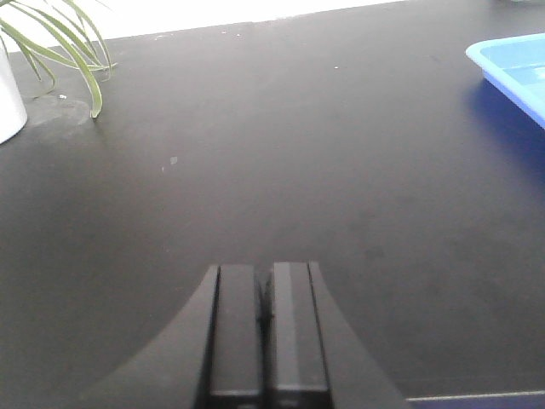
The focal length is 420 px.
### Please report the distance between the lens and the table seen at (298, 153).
409 millimetres

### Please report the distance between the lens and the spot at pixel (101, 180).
419 millimetres

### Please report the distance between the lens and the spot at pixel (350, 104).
476 millimetres

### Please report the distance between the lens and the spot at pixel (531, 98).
375 millimetres

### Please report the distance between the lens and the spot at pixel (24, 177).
445 millimetres

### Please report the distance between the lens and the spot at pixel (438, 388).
212 millimetres

